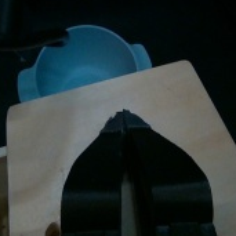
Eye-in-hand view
**Question:** What distance separates the spot at pixel column 66, row 193 from the camera? Reply in plain English.
**Answer:** Looks like 2.9 in.

**Question:** what's the real distance the spot at pixel column 66, row 193 to the spot at pixel column 195, row 214
Reply in plain English.
**Answer:** Straight line: 1.7 in.

**Question:** Please report the distance between the lens and the spot at pixel column 82, row 171. Reply in plain English.
**Answer:** Roughly 3.2 in.

**Question:** Give the 3D distance separating the spot at pixel column 200, row 178 and the spot at pixel column 82, row 171. Reply in plain English.
**Answer:** Looks like 1.7 in.

**Question:** Where along the depth axis is the spot at pixel column 99, row 198, counting from the camera? Reply in plain English.
**Answer:** Somewhere near 2.9 in.

**Question:** Give the 3D distance separating the spot at pixel column 99, row 198 and the spot at pixel column 163, row 155. Reply in plain English.
**Answer:** Just about 1.3 in.

